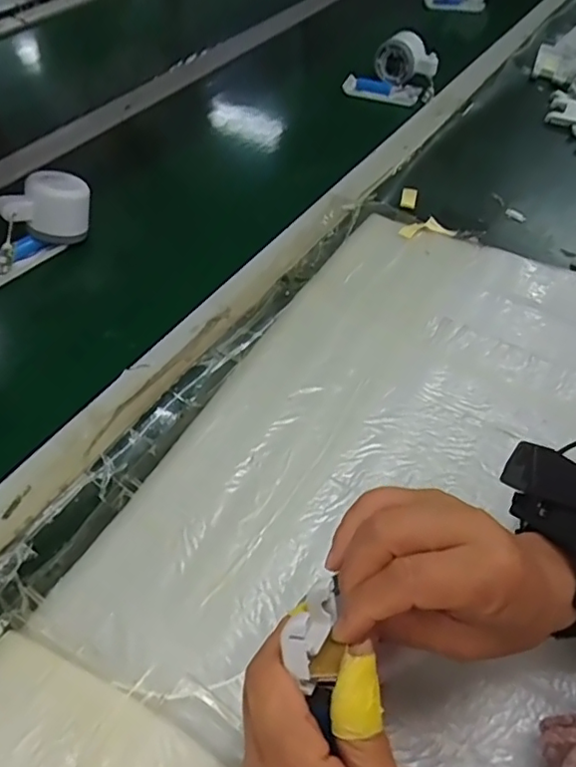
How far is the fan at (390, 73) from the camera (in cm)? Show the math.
Edges: (342, 84), (433, 84)
Actual size ≈ 12.3 cm
Size in the image = 433 − 342 = 91 px
Focal length ≈ 560 px
Depth = focal length × actual size / size in the image = 560 × 12.3 / 91 = 75.7 cm
